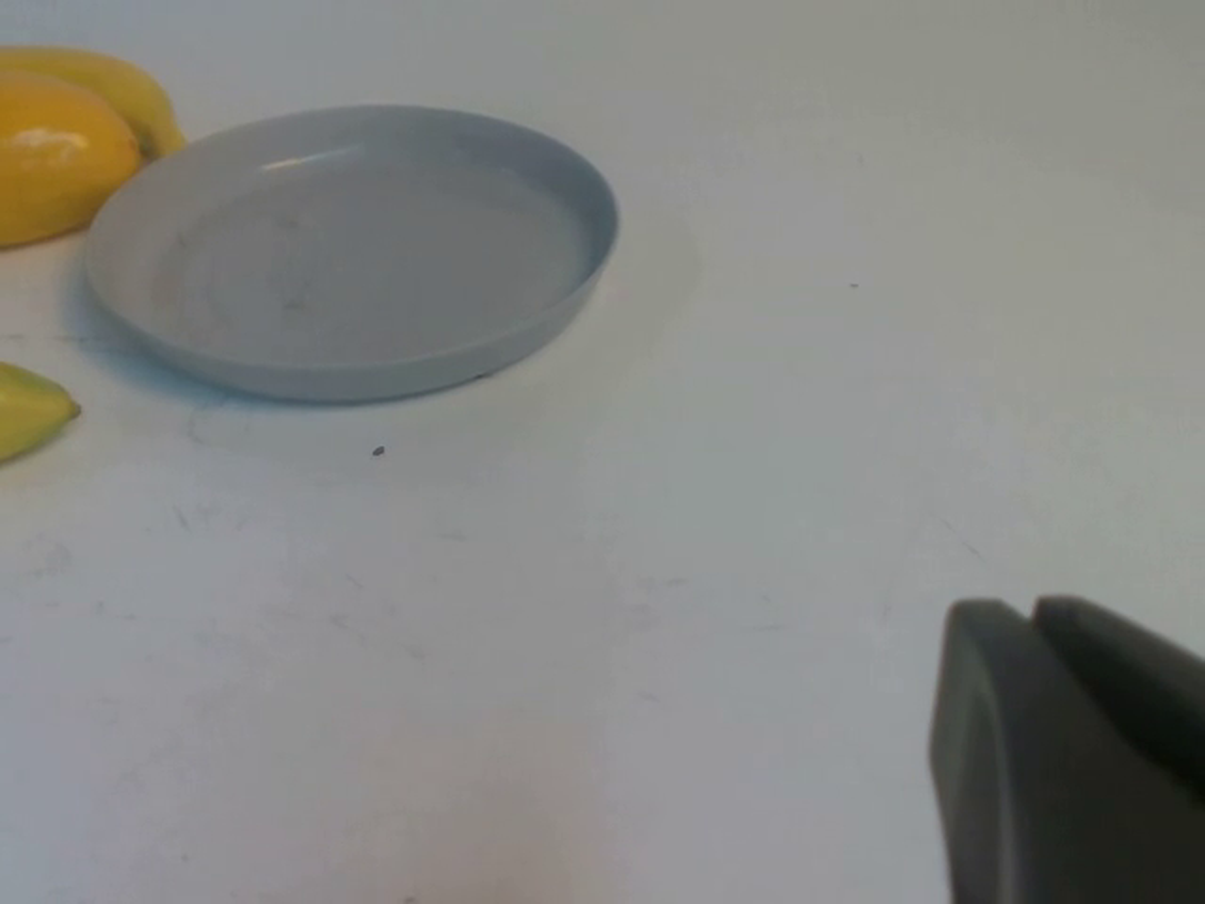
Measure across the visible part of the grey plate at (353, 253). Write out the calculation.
True span ≈ 18.7 cm
Edge pixels: (87, 254), (607, 254)
Span in the image = 607 − 87 = 520 px
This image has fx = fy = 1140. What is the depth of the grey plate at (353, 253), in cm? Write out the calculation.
Depth = focal length × true span ÷ span in the image = 1140 × 18.7 ÷ 520 = 41.0 cm
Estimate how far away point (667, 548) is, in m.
0.331
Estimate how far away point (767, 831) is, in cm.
26.3
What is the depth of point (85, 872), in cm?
25.3
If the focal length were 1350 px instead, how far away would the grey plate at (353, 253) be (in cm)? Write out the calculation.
Depth = focal length × true span ÷ span in the image = 1350 × 18.7 ÷ 520 = 48.5 cm
